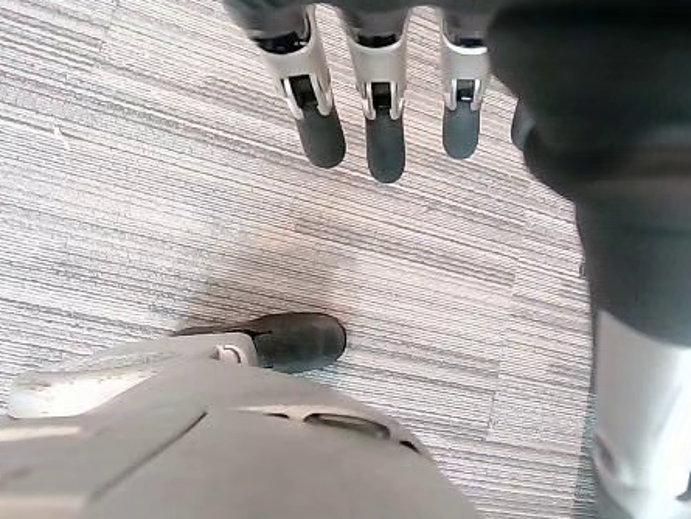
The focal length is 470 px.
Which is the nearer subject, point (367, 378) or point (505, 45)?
point (505, 45)

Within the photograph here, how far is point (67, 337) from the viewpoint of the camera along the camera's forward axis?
514 mm

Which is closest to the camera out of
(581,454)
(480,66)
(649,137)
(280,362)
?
(649,137)

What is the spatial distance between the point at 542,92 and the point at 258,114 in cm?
53.2

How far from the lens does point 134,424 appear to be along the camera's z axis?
5.05 inches

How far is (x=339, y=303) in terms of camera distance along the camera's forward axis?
559 mm

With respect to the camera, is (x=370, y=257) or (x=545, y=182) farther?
(x=370, y=257)

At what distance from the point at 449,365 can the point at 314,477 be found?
1.664 ft

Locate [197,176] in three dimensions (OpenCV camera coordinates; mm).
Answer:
(-159, -93, 539)

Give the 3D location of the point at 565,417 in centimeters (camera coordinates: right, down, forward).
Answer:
(29.3, 21.0, 60.1)

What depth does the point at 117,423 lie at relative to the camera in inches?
5.08

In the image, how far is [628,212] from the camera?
0.182ft

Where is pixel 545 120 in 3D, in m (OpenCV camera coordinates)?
(0.027, -0.019, 0.059)

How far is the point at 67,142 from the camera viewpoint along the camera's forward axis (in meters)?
0.521

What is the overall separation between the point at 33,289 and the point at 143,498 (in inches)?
19.77

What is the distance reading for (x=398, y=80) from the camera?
143 millimetres

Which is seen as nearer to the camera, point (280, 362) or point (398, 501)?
point (398, 501)

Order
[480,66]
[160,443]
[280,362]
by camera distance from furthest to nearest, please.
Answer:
1. [280,362]
2. [480,66]
3. [160,443]

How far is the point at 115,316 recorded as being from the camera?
0.522m

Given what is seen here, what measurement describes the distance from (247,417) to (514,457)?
554 millimetres

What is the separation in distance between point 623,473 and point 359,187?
512mm

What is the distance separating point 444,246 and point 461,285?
54mm

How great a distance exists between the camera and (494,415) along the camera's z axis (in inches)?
23.02
